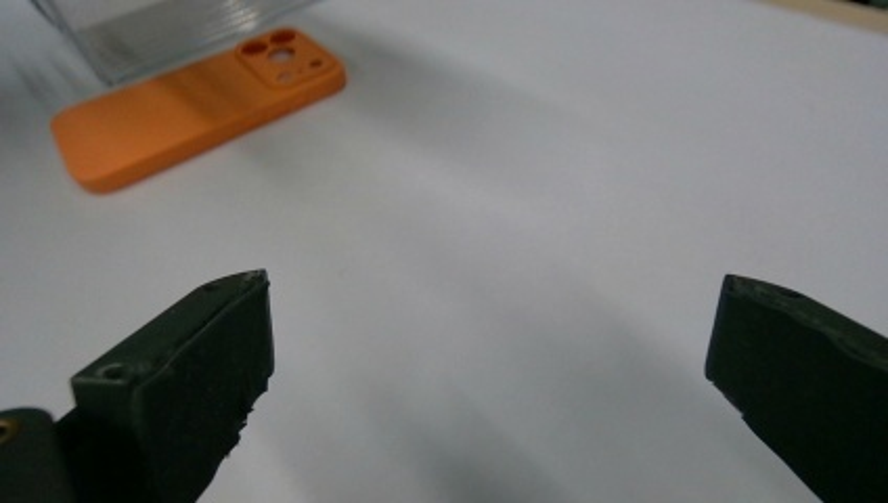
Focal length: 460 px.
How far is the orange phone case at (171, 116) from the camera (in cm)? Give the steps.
Physical size ≈ 14.9 cm
Edge pixels: (65, 159), (327, 54)
Apparent size = √((327 − 65)² + (159 − 54)²) = 282 px
Distance = focal length × physical size / apparent size = 460 × 14.9 / 282 = 24.3 cm
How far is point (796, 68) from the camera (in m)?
0.270
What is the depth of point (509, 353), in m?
0.169
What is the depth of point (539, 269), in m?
0.191
